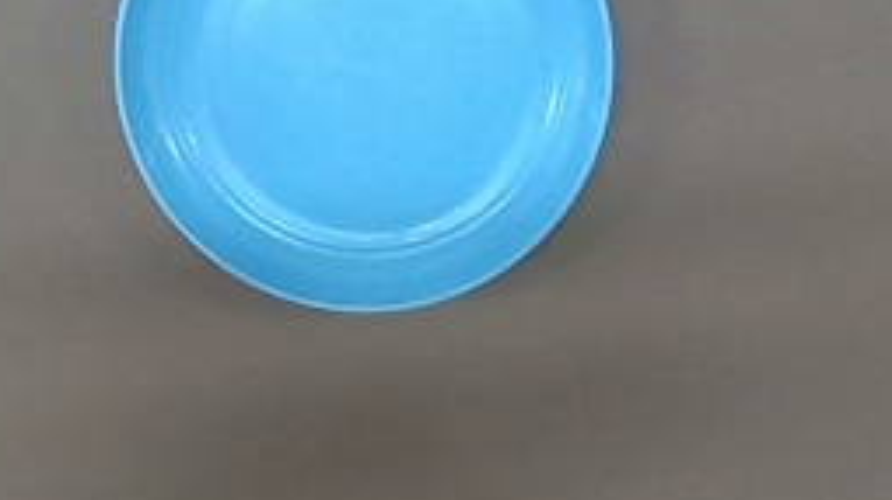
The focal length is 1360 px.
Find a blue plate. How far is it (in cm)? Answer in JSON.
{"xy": [365, 12], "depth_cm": 55.3}
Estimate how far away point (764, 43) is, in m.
0.560
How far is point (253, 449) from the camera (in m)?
0.590
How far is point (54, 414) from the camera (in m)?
0.587
